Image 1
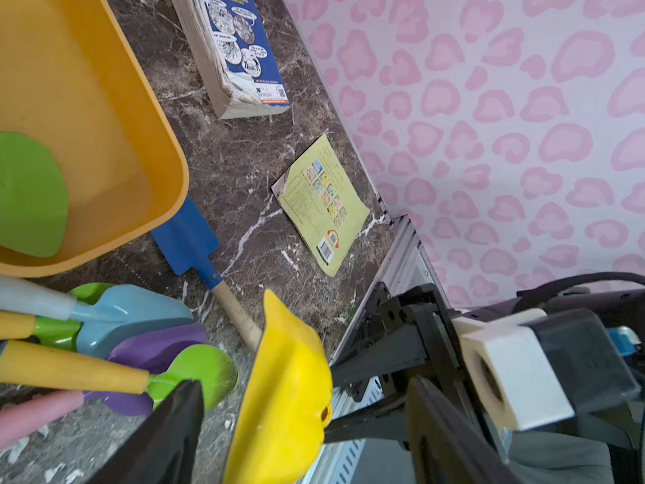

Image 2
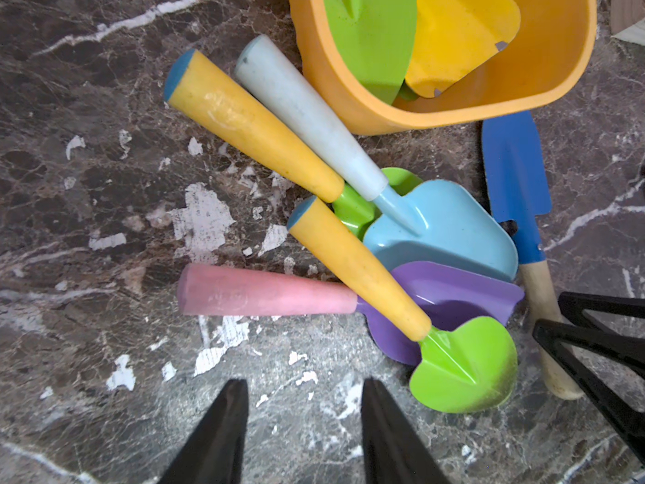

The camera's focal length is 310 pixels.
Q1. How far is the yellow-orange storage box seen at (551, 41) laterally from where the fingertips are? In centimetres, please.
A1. Right by 14.6 cm

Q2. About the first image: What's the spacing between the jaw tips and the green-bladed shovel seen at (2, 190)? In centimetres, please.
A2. 28.2 cm

